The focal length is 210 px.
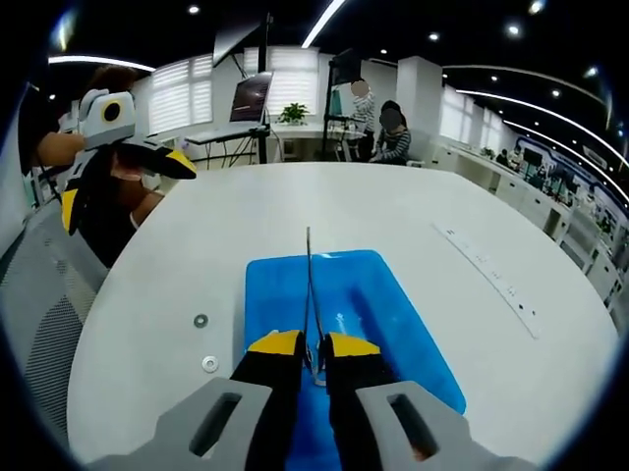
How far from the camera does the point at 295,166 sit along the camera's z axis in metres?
0.636

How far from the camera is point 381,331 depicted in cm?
17.0

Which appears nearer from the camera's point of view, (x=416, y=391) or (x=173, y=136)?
(x=416, y=391)

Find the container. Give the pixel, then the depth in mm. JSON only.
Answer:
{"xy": [382, 314], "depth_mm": 172}

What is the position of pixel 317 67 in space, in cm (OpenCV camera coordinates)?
(4.9, -355.9, 319.4)

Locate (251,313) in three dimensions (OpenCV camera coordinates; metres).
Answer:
(-0.046, 0.053, 0.136)

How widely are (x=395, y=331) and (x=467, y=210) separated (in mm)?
482

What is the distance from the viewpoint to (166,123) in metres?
3.040

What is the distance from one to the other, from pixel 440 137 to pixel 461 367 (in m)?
5.347

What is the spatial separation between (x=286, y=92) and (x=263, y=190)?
13.552 ft

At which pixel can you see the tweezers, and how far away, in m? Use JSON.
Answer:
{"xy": [308, 285], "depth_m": 0.195}

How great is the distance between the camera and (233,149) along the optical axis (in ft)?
12.164

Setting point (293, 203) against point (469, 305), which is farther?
point (293, 203)

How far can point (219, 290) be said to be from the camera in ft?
0.681

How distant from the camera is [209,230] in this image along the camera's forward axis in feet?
1.005

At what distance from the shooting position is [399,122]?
5.478ft

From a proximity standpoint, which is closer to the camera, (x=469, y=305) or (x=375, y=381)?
(x=375, y=381)

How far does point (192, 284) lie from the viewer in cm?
21.0

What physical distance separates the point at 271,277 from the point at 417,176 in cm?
69.3
